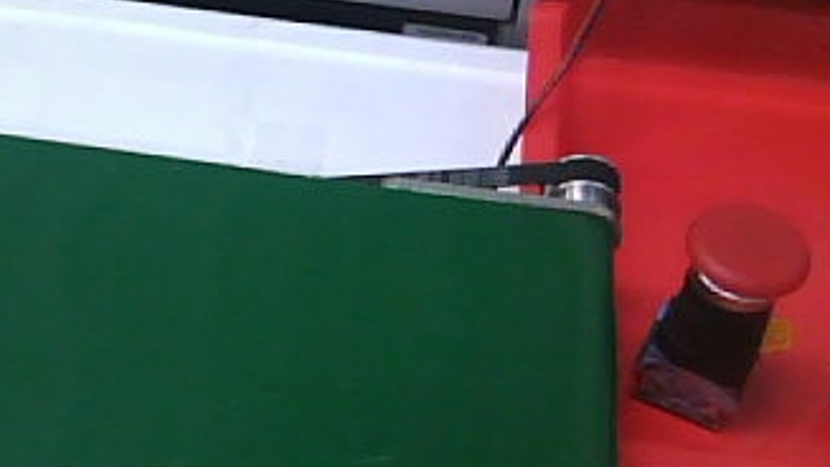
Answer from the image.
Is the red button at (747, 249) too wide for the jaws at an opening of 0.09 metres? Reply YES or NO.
NO.
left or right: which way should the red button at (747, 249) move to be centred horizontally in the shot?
Left.
